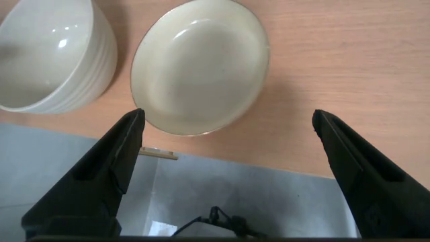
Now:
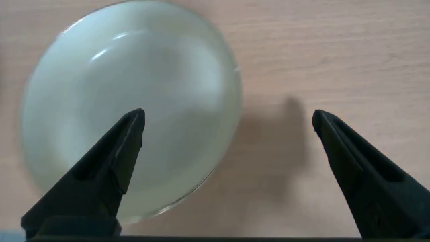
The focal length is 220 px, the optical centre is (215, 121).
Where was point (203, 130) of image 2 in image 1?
[242, 91]
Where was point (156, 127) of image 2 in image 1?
[211, 87]
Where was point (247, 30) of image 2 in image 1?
[285, 19]
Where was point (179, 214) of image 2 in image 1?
[220, 143]
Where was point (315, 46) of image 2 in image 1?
[338, 33]
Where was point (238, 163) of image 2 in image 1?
[265, 114]
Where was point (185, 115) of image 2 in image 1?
[231, 80]
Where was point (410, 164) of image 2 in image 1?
[396, 125]
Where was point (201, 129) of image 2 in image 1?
[241, 90]
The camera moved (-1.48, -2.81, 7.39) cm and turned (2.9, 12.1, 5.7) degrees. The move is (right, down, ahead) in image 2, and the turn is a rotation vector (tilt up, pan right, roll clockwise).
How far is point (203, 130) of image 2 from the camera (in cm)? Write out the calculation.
Same point in image 1: (242, 91)
Lens distortion: small
With the camera's turn undone = (242, 91) rotated by (-2.9, -12.1, -5.7) degrees = (193, 102)
Shift in y = 102 - 130 = -28 px
Pixels from centre = 102 - 121 = -19 px
Depth = (focal length * move down - pixels from centre * move ahead) / shift = (220 * (-2.81) - (-19) * 7.39) / (-28) = (-618.2 - (-140.41)) / (-28) = -477.79 / (-28) = 17.1 cm
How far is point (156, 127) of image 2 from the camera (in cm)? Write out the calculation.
Same point in image 1: (211, 87)
Lens distortion: small
With the camera's turn undone = (211, 87) rotated by (-2.9, -12.1, -5.7) degrees = (161, 100)
Shift in y = 100 - 127 = -27 px
Pixels from centre = 100 - 121 = -21 px
Depth = (focal length * move down - pixels from centre * move ahead) / shift = (220 * (-2.81) - (-21) * 7.39) / (-27) = (-618.2 - (-155.19)) / (-27) = -463.01 / (-27) = 17.1 cm
